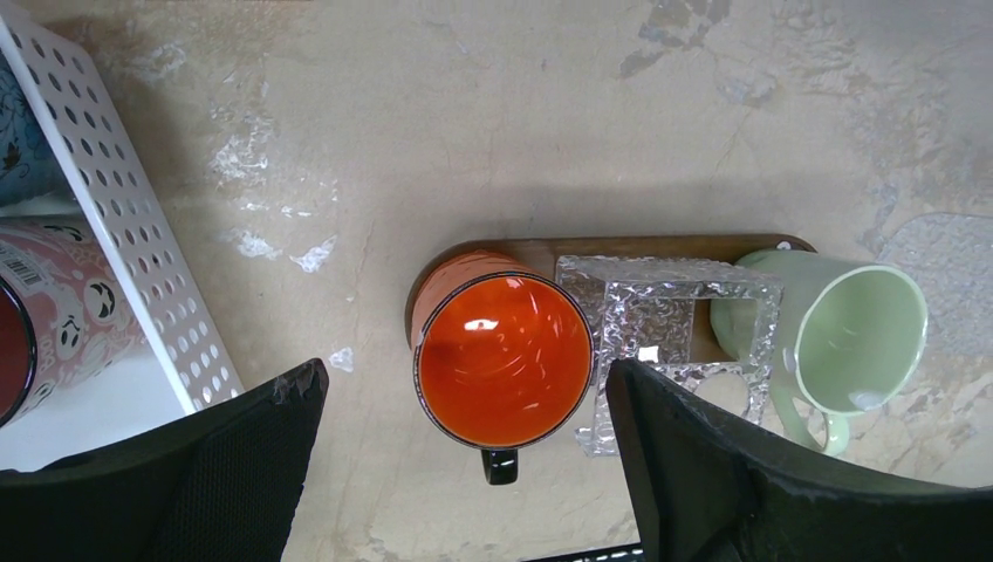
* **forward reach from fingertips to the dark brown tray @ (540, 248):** 151 mm.
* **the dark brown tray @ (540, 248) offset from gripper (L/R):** 31 mm to the right.
